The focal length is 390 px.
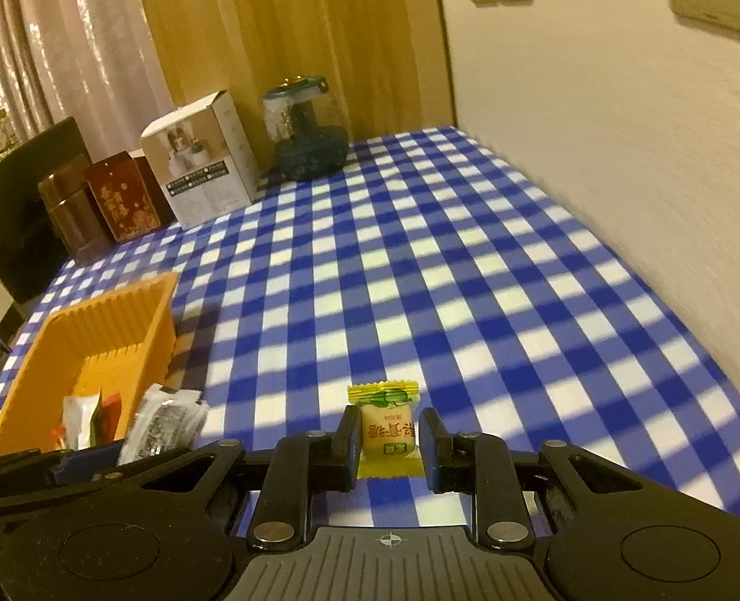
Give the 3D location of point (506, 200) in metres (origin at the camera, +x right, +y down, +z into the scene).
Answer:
(0.171, -0.128, 0.472)

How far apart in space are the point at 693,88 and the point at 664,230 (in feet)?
0.438

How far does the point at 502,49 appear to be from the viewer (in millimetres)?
451

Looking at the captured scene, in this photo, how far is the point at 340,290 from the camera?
1.318 ft

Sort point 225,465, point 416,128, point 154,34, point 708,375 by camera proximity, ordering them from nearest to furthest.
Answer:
point 225,465, point 708,375, point 154,34, point 416,128

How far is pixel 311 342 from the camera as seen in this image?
353 millimetres

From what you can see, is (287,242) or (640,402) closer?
(640,402)

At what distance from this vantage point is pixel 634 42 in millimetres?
225

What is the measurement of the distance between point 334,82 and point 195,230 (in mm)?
356

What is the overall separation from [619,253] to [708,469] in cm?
24.5

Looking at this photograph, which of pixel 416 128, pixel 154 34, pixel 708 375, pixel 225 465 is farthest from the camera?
pixel 416 128

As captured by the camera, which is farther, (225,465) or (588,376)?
(588,376)

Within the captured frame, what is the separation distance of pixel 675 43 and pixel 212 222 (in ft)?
2.121

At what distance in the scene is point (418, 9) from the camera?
57.3 cm

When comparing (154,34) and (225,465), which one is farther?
(154,34)

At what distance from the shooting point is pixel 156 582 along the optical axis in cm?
3.8

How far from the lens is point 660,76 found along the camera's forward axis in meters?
0.215

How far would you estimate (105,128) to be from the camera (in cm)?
127.9

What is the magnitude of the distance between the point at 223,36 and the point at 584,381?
2.378 feet

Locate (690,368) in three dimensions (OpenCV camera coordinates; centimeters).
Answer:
(25.2, 5.0, 23.6)

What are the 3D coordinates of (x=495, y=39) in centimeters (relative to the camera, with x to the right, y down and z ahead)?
(17.1, -37.4, 45.6)

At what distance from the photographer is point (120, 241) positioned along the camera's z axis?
0.642 meters

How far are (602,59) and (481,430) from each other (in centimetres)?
34.7
